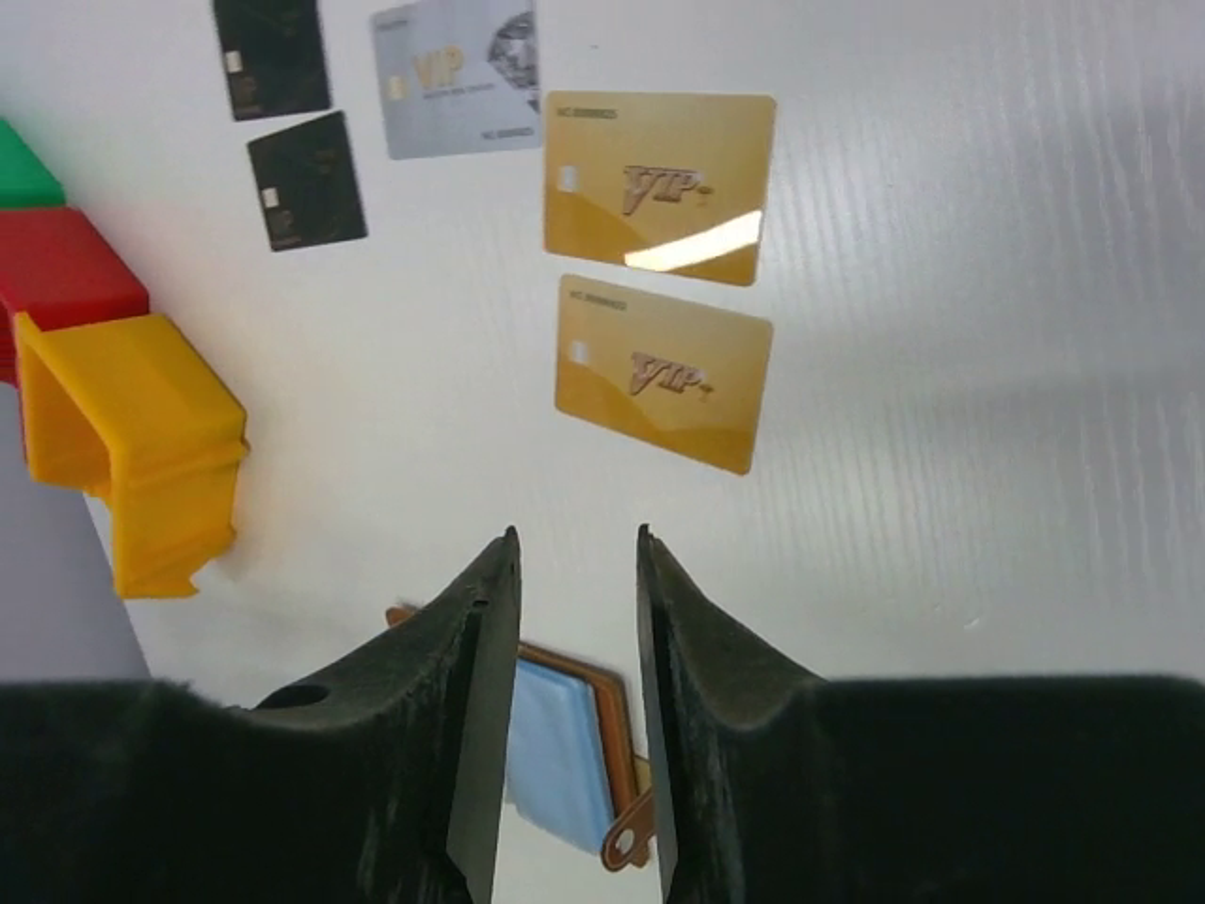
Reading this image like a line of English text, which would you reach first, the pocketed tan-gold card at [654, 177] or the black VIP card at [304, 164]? the black VIP card
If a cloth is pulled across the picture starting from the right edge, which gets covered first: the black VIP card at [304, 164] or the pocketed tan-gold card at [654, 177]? the pocketed tan-gold card
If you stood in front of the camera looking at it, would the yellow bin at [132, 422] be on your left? no
